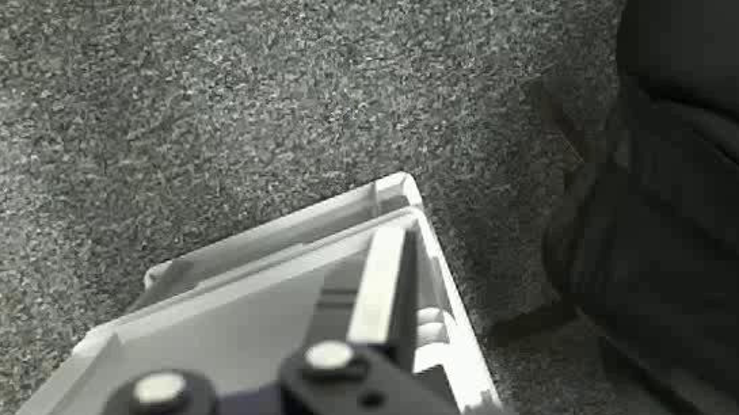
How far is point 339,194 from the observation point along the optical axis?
131.6 cm

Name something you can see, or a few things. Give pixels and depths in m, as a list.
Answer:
- hoodie (708,301): 0.619 m

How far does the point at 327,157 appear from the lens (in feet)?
4.333

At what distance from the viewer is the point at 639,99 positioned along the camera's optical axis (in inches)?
30.55

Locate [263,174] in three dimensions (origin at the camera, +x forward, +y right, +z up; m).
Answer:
(1.325, -0.143, 0.048)

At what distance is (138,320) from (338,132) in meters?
0.414

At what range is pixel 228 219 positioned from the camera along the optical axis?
133.7 cm

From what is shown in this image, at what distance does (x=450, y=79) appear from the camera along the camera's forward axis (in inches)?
51.11

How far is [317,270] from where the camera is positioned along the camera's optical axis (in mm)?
963

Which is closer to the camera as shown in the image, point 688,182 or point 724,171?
point 724,171

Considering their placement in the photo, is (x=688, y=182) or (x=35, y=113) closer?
(x=688, y=182)

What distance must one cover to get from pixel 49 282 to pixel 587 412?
0.793 meters

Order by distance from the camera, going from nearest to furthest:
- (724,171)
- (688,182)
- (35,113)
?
(724,171)
(688,182)
(35,113)

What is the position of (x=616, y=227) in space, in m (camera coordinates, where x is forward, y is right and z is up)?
(0.743, 0.203, -0.016)

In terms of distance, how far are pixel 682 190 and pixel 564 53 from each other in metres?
0.650

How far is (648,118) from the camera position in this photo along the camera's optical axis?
2.431 feet

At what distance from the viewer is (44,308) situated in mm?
1363

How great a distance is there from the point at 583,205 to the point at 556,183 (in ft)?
1.720
